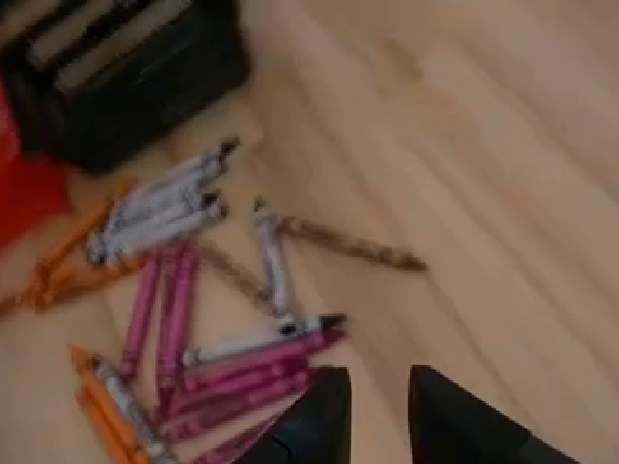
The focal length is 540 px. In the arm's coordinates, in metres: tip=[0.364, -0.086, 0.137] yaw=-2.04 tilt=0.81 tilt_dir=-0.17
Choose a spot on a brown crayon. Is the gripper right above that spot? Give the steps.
Brown crayon: pixel (344, 244)
Where the gripper would land: (450, 463)
Error right in the picture ≈ -0.044 m
Error up in the picture ≈ 0.112 m
Picture right, in the arm's axes = (cos(yaw), sin(yaw)) = (cos(-2.04), sin(-2.04)) = (-0.452, -0.892)
Picture up, in the arm's axes = (-sin(yaw), cos(yaw)) = (0.892, -0.452)
Move = error right * picture right + error up * picture up = -0.044 * (-0.452, -0.892) + 0.112 * (0.892, -0.452) = (0.120, -0.011) m
New position = tip + move = (0.364, -0.086) + (0.120, -0.011) = (0.484, -0.097) m
Distance to move = sqrt(0.120^2 + (-0.011)^2) = 0.121 m
Lined up (within 0.02 m)? 0.121 >= 0.02, so no
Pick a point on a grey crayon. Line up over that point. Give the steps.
Grey crayon: pixel (153, 446)
Where the gripper would land: (450, 463)
Error right in the picture ≈ -0.147 m
Error up in the picture ≈ 0.012 m
Picture right, in the arm's axes = (cos(yaw), sin(yaw)) = (cos(-2.04), sin(-2.04)) = (-0.452, -0.892)
Picture up, in the arm's axes = (-sin(yaw), cos(yaw)) = (0.892, -0.452)
Move = error right * picture right + error up * picture up = -0.147 * (-0.452, -0.892) + 0.012 * (0.892, -0.452) = (0.077, 0.126) m
New position = tip + move = (0.364, -0.086) + (0.077, 0.126) = (0.441, 0.040) m
Distance to move = sqrt(0.077^2 + 0.126^2) = 0.148 m
Lined up already (within 0.02 m)? 0.148 >= 0.02, so no
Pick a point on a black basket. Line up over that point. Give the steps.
Black basket: pixel (91, 116)
Where the gripper would land: (450, 463)
Error right in the picture ≈ -0.193 m
Error up in the picture ≈ 0.204 m
Picture right, in the arm's axes = (cos(yaw), sin(yaw)) = (cos(-2.04), sin(-2.04)) = (-0.452, -0.892)
Picture up, in the arm's axes = (-sin(yaw), cos(yaw)) = (0.892, -0.452)
Move = error right * picture right + error up * picture up = -0.193 * (-0.452, -0.892) + 0.204 * (0.892, -0.452) = (0.269, 0.080) m
New position = tip + move = (0.364, -0.086) + (0.269, 0.080) = (0.633, -0.006) m
Distance to move = sqrt(0.269^2 + 0.080^2) = 0.281 m
Lined up already (within 0.02 m)? 0.281 >= 0.02, so no
